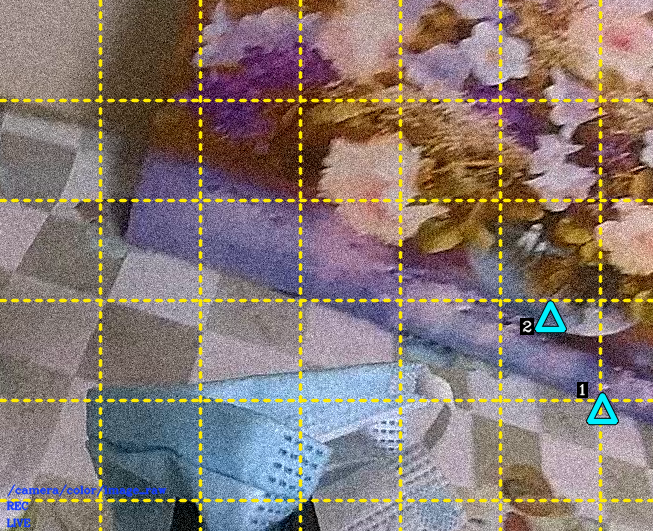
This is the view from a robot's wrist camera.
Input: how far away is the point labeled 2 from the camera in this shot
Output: 43 cm.
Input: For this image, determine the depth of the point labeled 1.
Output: I'd say 47 cm.
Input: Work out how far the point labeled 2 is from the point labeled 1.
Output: About 12 cm, straight-line.
